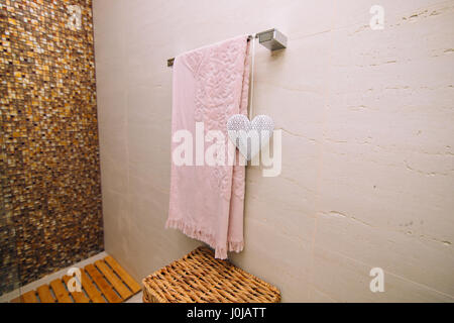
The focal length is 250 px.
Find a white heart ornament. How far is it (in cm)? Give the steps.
Location: (250, 133)
Opposite edges: (228, 133), (271, 132)
Apparent size = sqrt((271 - 228)^2 + (133 - 132)^2) = 43 px
True size ≈ 10.0 cm
Depth = focal length * true size / apparent size = 250 * 10.0 / 43 = 58.1 cm
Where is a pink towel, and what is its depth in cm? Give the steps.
Location: (212, 107)
Opposite edges: (214, 44), (216, 256)
Apparent size = sqrt((216 - 214)^2 + (256 - 44)^2) = 212 px
True size ≈ 54.4 cm
Depth = focal length * true size / apparent size = 250 * 54.4 / 212 = 64.2 cm
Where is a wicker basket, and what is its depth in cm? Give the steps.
Location: (206, 283)
Opposite edges: (144, 279), (278, 291)
Apparent size = sqrt((278 - 144)^2 + (291 - 279)^2) = 135 px
True size ≈ 33.7 cm
Depth = focal length * true size / apparent size = 250 * 33.7 / 135 = 62.4 cm
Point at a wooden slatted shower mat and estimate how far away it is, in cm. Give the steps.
Location: (92, 286)
Opposite edges: (11, 301), (132, 279)
Apparent size = sqrt((132 - 11)^2 + (301 - 279)^2) = 123 px
True size ≈ 52.4 cm
Depth = focal length * true size / apparent size = 250 * 52.4 / 123 = 106.5 cm
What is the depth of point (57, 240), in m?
1.109
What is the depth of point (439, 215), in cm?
44.7
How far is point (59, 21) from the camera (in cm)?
102.3
